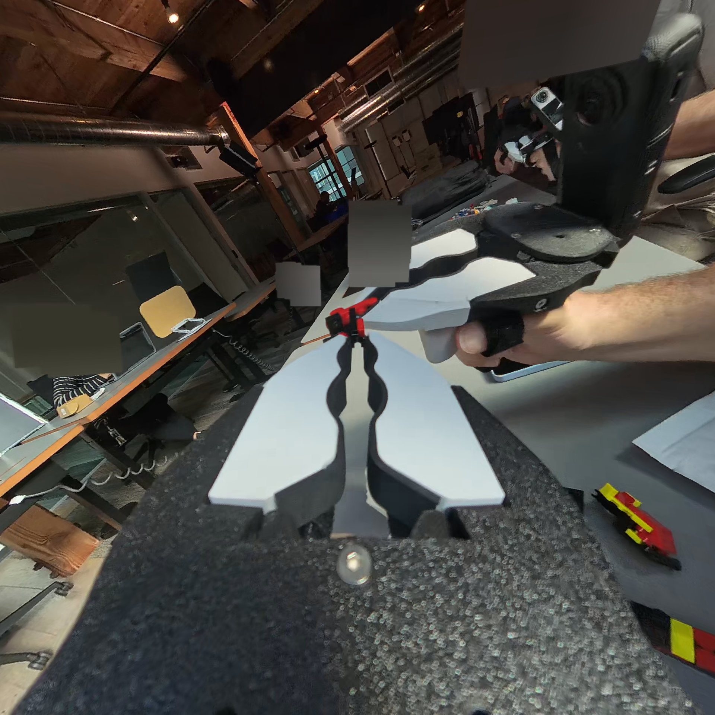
Report the depth value at the table near (542, 433). Tell me briefly.
Answer: Depth: 29 centimeters.
Which is farther out, the surface at (360, 499) or the surface at (23, 277)? Answer in a sentence.
Answer: The surface at (23, 277) is further.
What's the distance from my viewpoint to the surface at (324, 28)? Answer in a sentence.
Answer: It's roughly 371 centimeters from the lens.
Is it the surface at (83, 70) or the surface at (295, 365) that's closer to the camera? Answer in a sentence.
Answer: The surface at (295, 365) is in front.
What's the depth to the surface at (33, 121)? Answer in a sentence.
Answer: I'd say 253 centimeters.
